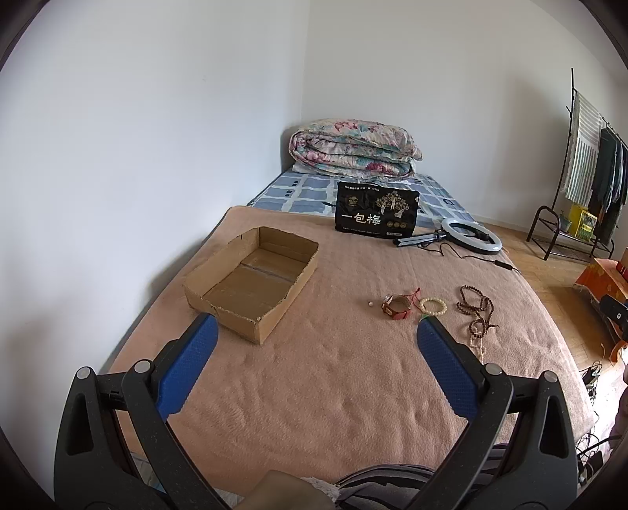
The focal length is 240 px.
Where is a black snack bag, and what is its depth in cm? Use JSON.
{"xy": [377, 214], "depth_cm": 67.5}
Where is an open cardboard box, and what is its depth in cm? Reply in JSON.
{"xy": [251, 285], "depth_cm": 48.1}
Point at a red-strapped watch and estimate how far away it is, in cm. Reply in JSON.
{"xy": [397, 306], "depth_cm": 45.8}
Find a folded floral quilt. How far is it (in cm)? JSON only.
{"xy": [353, 147], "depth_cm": 124.9}
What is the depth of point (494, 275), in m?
0.565
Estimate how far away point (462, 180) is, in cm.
167.1
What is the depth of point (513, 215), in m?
1.704
